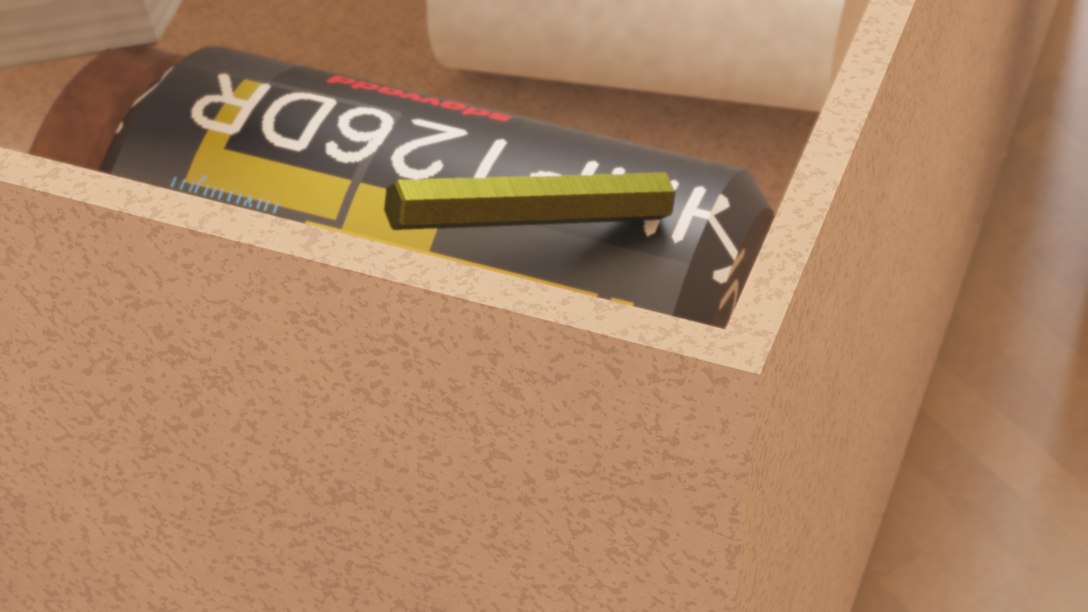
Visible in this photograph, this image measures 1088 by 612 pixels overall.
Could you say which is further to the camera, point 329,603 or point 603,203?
point 603,203

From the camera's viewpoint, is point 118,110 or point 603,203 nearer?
point 603,203

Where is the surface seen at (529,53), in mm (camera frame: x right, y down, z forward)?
(-3, -59, 558)

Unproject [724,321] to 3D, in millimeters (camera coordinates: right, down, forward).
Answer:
(33, 3, 435)

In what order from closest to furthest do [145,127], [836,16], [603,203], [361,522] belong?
[361,522]
[603,203]
[145,127]
[836,16]

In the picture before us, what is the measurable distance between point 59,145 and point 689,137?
0.18 metres

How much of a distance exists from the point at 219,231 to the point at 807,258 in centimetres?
7.2

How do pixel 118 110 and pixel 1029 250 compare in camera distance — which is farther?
pixel 1029 250

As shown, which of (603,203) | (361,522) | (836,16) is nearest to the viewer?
(361,522)

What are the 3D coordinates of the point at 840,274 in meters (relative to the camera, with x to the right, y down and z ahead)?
(0.040, -0.004, 0.325)

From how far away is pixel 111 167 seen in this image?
0.44m

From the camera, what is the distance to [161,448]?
0.32 metres

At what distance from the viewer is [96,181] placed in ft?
0.98

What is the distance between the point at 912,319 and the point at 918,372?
0.146 ft

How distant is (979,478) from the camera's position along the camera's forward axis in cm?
49.9

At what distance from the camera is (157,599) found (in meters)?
0.35

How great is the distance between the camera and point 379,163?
43.8 cm

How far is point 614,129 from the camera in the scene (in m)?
0.57

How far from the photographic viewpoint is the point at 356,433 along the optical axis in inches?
12.09

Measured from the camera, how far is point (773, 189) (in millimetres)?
560

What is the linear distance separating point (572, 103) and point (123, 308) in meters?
0.29

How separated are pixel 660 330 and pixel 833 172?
3.7 cm
